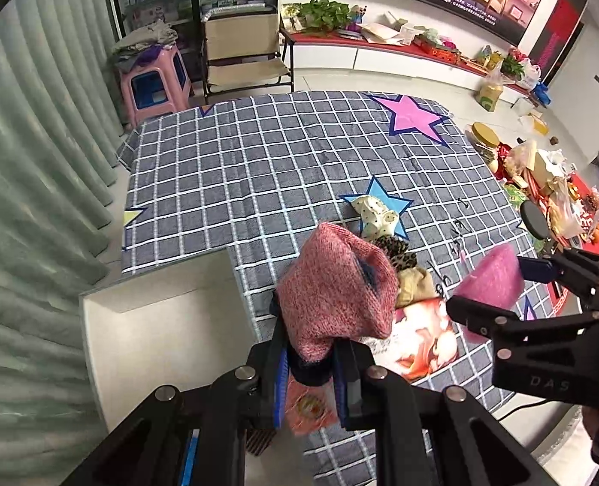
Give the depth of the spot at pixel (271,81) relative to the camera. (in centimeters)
Somewhere near 130.8 centimeters.

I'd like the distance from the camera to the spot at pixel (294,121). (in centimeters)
About 51.2 centimeters.

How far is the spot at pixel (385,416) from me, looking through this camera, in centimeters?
The depth is 5.7 centimeters.

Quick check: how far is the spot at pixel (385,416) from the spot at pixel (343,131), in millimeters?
I'd say 541 millimeters.

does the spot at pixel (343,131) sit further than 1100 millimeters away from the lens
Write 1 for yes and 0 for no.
0

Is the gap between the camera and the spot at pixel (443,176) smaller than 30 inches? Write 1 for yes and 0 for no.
1

